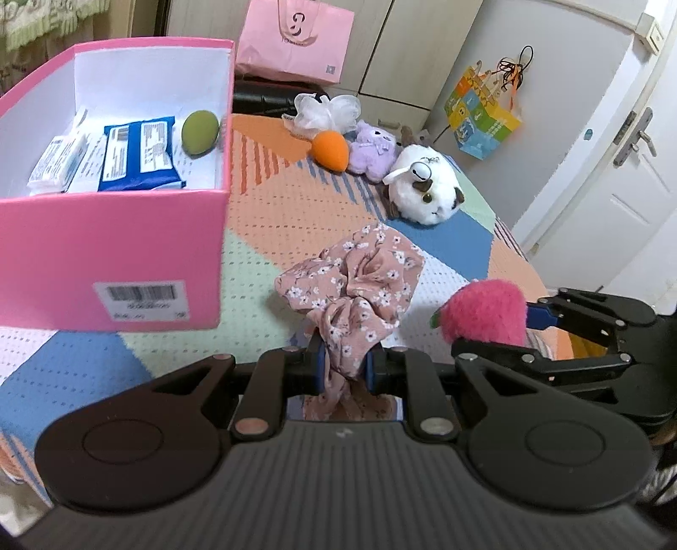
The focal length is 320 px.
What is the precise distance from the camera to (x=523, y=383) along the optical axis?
0.073 m

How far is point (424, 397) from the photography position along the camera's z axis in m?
0.072

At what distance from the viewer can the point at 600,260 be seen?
101.3 cm

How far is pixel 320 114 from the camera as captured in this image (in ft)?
1.186

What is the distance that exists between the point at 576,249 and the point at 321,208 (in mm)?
1080

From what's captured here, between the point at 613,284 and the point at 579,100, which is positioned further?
the point at 613,284

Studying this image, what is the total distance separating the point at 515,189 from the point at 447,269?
0.702 m

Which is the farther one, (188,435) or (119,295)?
(119,295)

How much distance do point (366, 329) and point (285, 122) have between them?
12.74 inches

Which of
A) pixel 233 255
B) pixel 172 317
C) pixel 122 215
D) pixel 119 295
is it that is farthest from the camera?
pixel 233 255

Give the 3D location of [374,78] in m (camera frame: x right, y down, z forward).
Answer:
(0.120, -0.669, 1.021)

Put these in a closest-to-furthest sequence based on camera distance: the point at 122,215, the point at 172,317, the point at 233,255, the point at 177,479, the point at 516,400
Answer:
the point at 177,479 → the point at 516,400 → the point at 122,215 → the point at 172,317 → the point at 233,255

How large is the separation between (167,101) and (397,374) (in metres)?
0.374

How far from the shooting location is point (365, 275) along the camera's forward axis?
0.155 m

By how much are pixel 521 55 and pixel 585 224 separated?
598 mm

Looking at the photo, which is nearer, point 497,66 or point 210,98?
point 210,98

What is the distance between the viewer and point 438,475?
0.139 feet

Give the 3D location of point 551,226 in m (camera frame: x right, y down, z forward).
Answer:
(0.662, -0.108, 0.835)

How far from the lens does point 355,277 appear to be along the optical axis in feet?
0.514

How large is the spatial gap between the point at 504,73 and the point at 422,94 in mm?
413

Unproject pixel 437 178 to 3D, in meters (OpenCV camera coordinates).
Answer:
(0.092, -0.079, 0.289)

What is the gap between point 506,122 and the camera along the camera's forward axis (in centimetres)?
77.3

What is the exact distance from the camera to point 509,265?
0.341 m
